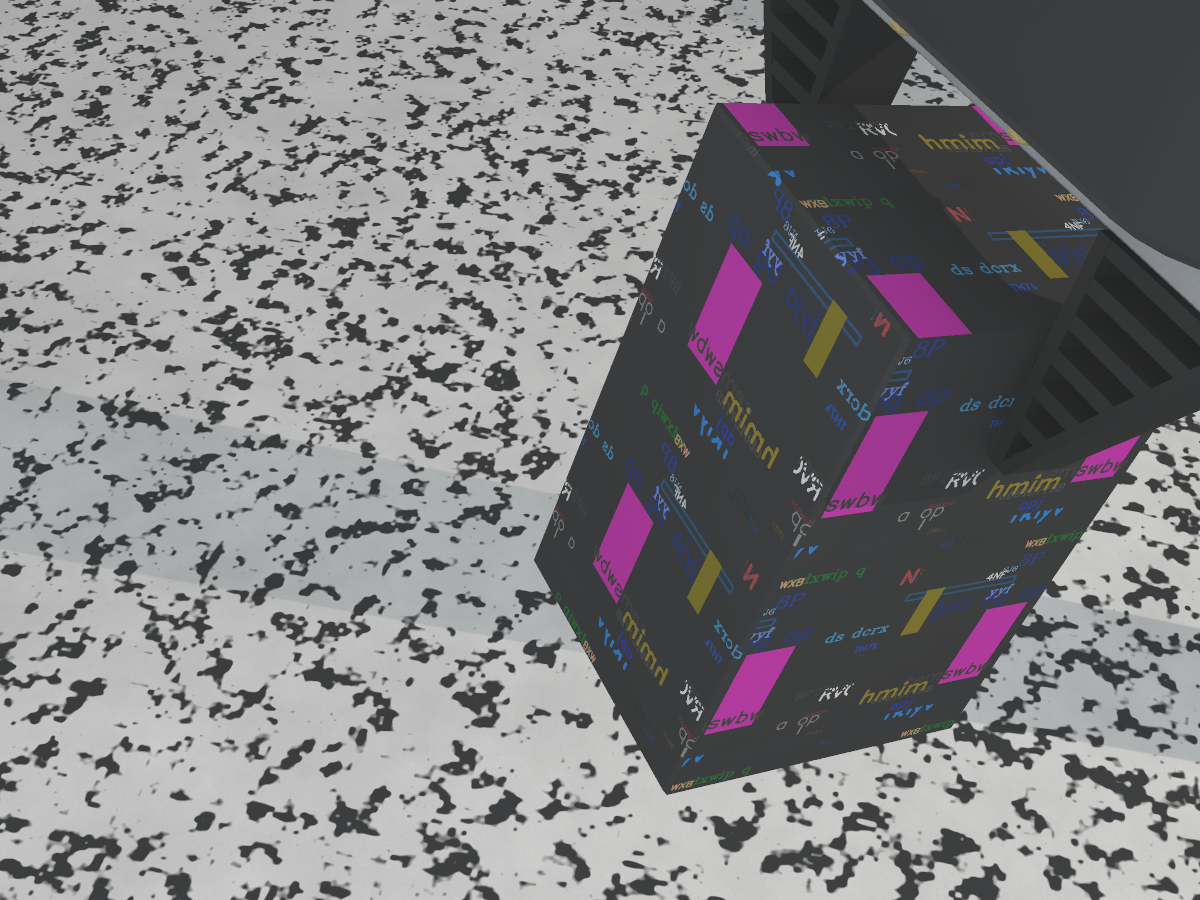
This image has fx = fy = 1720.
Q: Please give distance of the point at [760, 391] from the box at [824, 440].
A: 1.9 centimetres.
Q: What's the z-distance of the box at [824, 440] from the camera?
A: 28.3 centimetres.
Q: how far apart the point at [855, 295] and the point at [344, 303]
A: 67.2 centimetres.
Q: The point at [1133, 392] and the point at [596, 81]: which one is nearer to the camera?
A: The point at [1133, 392].
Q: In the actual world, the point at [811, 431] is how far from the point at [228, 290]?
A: 68.7 centimetres.
